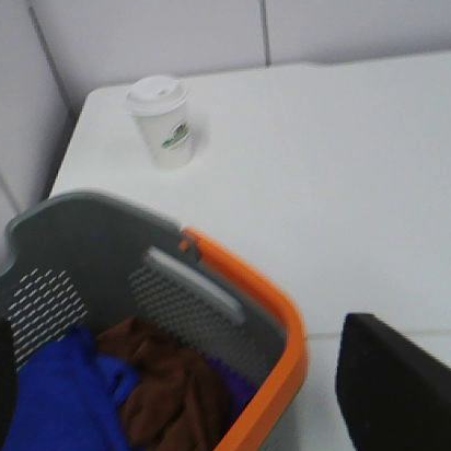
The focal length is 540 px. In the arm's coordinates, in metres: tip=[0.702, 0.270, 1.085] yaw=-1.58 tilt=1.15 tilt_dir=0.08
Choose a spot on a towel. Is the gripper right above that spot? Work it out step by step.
Towel: at (66, 449)
Spot straight below the gripper: below the image
Offset right in the image ~ -0.136 m
Offset up in the image ~ 0.099 m
Image right, in the arm's axes = (cos(yaw), sin(yaw)) = (cos(-1.58), sin(-1.58)) = (-0.009, -1.000)
Image up, in the arm's axes = (-sin(yaw), cos(yaw)) = (1.000, -0.009)
Move = offset right * image right + offset up * image up = -0.136 * (-0.009, -1.000) + 0.099 * (1.000, -0.009) = (0.100, 0.135) m
Target = tip + move = (0.702, 0.270) + (0.100, 0.135) = (0.802, 0.405) m
Length of the move = sqrt(0.100**2 + 0.135**2) = 0.168 m
Lined up (within 0.02 m)? 0.168 >= 0.02, so no
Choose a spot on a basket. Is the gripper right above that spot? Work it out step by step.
Basket: at (95, 261)
Spot straight below the gripper: below the image
Offset right in the image ~ -0.123 m
Offset up in the image ~ 0.263 m
Image right, in the arm's axes = (cos(yaw), sin(yaw)) = (cos(-1.58), sin(-1.58)) = (-0.009, -1.000)
Image up, in the arm's axes = (-sin(yaw), cos(yaw)) = (1.000, -0.009)
Move = offset right * image right + offset up * image up = -0.123 * (-0.009, -1.000) + 0.263 * (1.000, -0.009) = (0.264, 0.121) m
Target = tip + move = (0.702, 0.270) + (0.264, 0.121) = (0.966, 0.391) m
Length of the move = sqrt(0.264**2 + 0.121**2) = 0.290 m
Lined up (within 0.02 m)? 0.290 >= 0.02, so no
